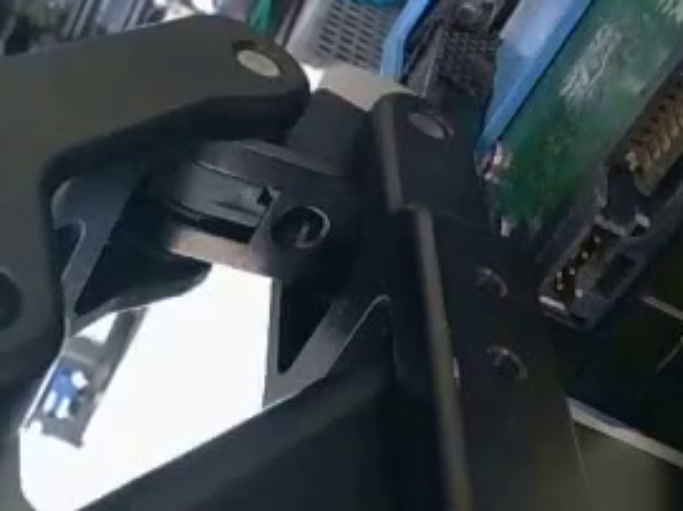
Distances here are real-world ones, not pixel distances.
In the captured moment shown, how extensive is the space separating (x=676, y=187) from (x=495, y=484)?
0.041 m

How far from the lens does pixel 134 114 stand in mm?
92

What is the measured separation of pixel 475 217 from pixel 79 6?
40.9 centimetres

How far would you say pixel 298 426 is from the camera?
7.9cm

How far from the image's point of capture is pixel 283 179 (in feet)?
0.354

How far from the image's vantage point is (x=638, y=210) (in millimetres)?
100

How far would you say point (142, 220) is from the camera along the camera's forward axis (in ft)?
0.353

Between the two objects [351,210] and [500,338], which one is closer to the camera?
[500,338]

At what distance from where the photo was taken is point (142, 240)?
0.108 metres

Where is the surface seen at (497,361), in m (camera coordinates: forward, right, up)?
(0.083, 0.013, -0.009)

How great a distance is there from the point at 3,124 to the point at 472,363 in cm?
4.3

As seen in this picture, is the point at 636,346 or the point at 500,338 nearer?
the point at 500,338

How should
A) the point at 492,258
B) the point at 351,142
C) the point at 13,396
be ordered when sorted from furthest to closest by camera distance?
the point at 351,142 → the point at 492,258 → the point at 13,396

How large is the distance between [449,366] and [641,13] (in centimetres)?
5.2

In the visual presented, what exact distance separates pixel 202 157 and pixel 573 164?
0.040m

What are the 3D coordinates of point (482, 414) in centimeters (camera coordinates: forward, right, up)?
(7.6, 1.1, -1.2)

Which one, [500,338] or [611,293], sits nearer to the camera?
[500,338]

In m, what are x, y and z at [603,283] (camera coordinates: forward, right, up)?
(0.105, 0.028, -0.003)

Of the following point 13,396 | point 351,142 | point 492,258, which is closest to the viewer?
point 13,396

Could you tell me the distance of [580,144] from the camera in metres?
0.109

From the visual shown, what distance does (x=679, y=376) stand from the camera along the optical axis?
0.105 metres

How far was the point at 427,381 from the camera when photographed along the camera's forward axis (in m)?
0.079

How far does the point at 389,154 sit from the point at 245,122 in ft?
0.050
